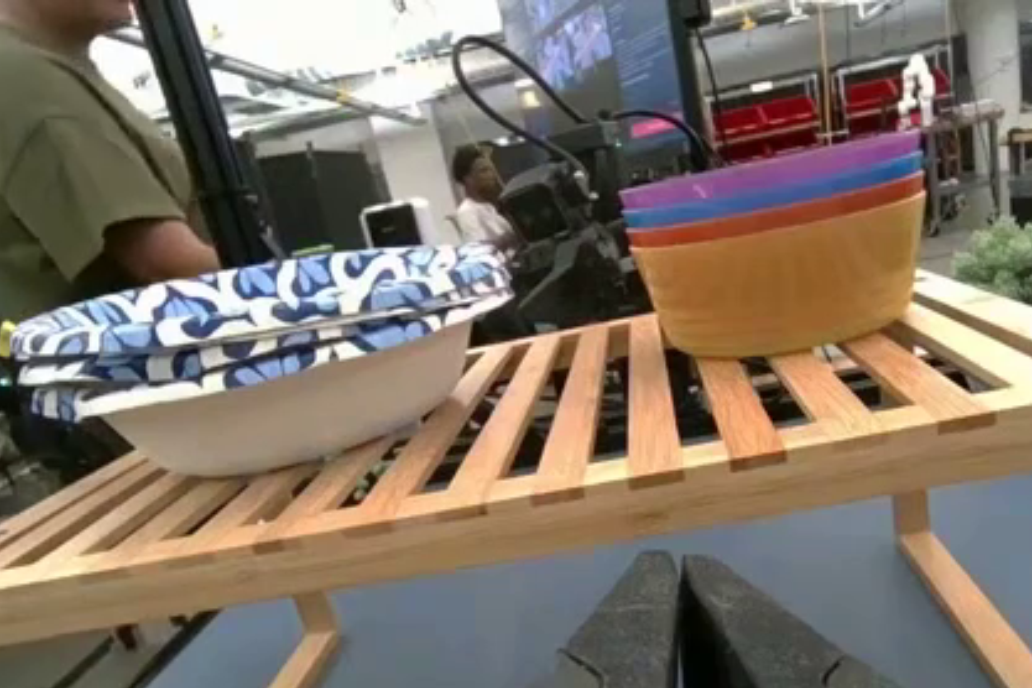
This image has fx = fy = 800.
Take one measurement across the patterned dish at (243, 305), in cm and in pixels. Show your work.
Real size ≈ 17.6 cm
Opposite edges: (13, 340), (502, 262)
Apparent size = √((502 - 13)² + (340 - 262)²) = 495 px
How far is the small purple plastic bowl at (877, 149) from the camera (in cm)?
27.8
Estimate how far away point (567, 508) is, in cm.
21.5
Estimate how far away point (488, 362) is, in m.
0.364
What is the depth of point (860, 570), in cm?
45.9
